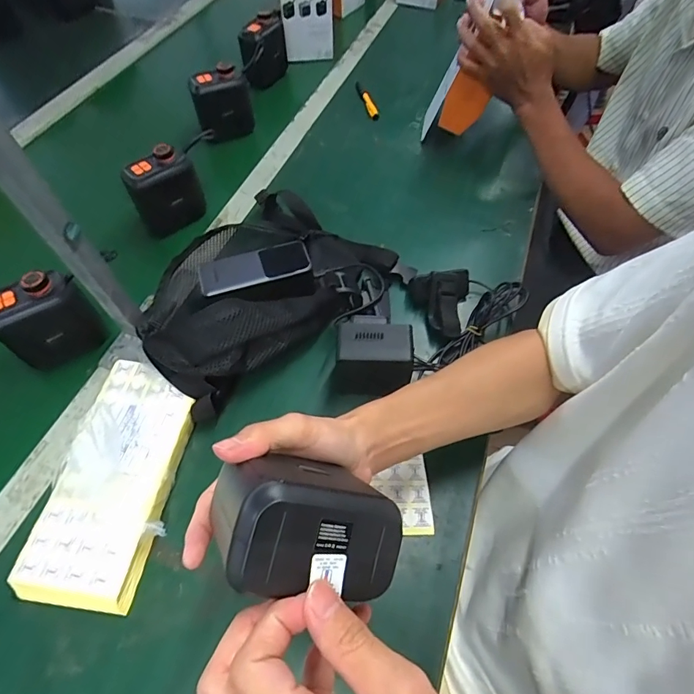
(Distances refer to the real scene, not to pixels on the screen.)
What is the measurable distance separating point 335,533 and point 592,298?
0.280 meters

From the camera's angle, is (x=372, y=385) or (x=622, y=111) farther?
(x=622, y=111)

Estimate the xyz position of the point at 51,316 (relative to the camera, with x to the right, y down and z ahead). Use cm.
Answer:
(-31.1, -3.2, 45.6)

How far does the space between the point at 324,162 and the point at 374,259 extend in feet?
0.758

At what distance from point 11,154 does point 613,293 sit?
17.96 inches

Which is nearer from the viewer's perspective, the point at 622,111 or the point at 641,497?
the point at 641,497

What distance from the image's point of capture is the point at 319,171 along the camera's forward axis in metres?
0.663

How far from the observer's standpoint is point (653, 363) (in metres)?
0.271

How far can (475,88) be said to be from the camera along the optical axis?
60.4 centimetres

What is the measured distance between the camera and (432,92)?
751 mm

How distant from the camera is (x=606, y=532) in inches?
11.70

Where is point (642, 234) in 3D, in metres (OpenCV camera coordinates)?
(0.396, -0.151, 0.574)

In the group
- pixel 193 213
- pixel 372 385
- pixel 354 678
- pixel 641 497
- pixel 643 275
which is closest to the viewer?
pixel 354 678

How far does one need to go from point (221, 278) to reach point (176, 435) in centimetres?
18.5

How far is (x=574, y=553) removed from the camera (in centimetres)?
32.1

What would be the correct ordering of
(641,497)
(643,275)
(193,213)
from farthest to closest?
(193,213), (643,275), (641,497)

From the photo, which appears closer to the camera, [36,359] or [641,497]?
[641,497]

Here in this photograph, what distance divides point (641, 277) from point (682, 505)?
16.1 cm

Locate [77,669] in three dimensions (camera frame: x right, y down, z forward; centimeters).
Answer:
(-21.3, 25.6, 33.8)

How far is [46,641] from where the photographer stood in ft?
1.142

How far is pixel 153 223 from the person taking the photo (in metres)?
0.617

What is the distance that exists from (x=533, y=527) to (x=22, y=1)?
4.459 feet

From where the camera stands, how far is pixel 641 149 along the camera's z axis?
647 mm
